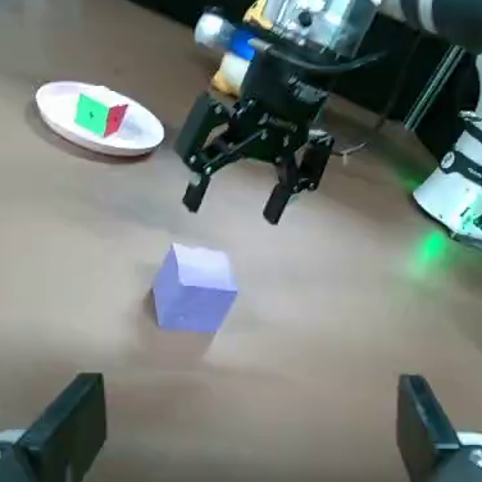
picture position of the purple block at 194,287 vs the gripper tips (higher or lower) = higher
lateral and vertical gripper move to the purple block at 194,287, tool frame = left by 75 millimeters, then down by 47 millimeters
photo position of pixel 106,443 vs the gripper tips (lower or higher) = lower
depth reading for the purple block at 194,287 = 451 millimeters
